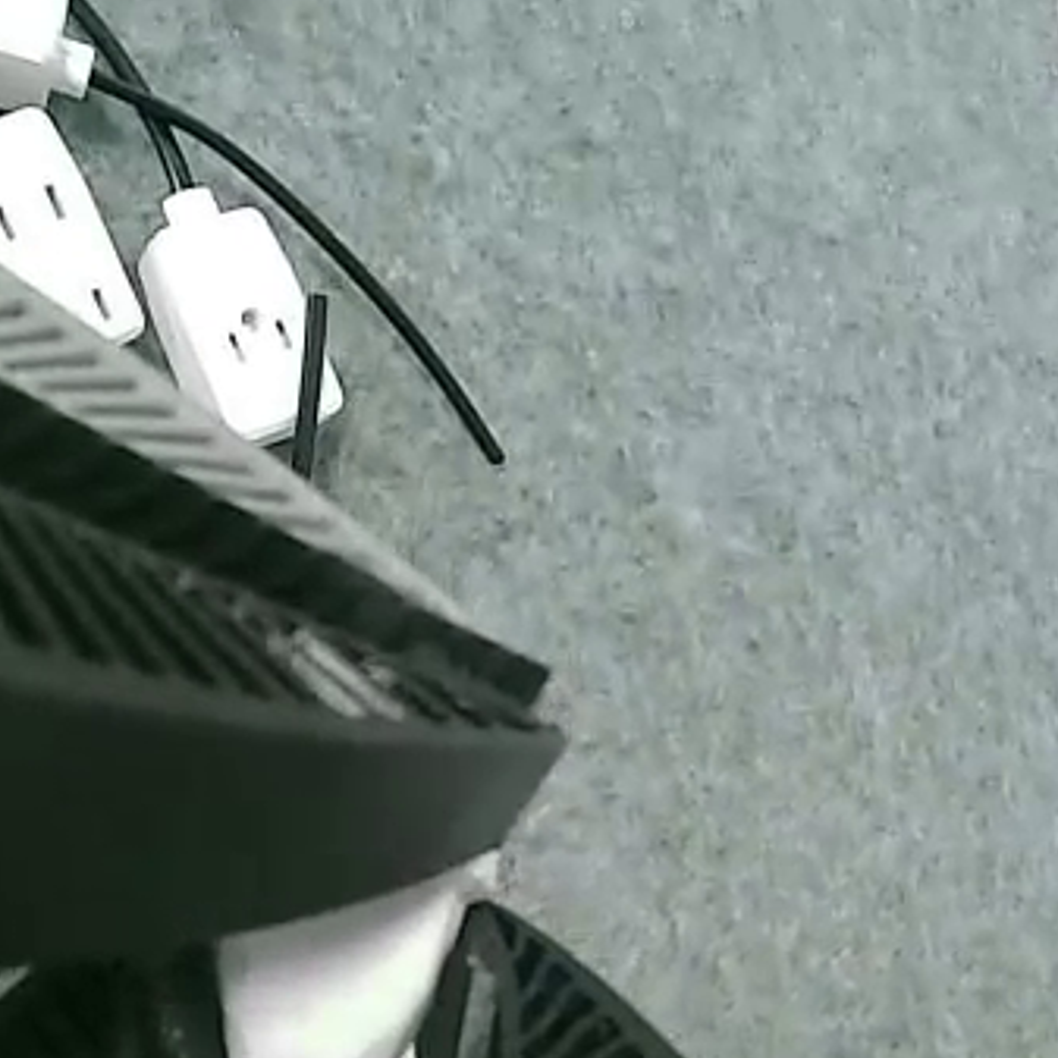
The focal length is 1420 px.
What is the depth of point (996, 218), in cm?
46.7
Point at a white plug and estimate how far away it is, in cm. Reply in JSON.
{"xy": [227, 302], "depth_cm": 30.7}
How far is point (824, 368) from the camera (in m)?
0.42
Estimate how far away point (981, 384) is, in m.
0.45
